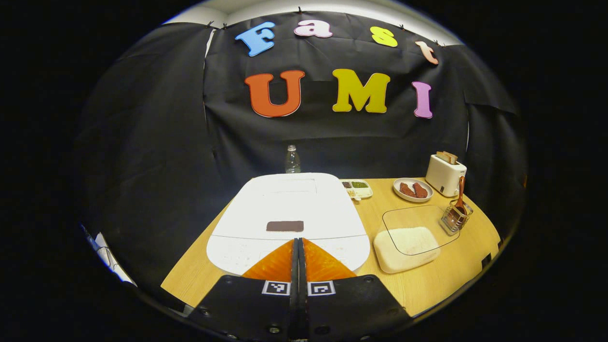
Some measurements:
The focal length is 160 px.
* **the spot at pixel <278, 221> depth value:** 19.4 centimeters.
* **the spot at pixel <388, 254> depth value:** 24.7 centimeters.
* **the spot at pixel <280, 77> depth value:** 61.7 centimeters.
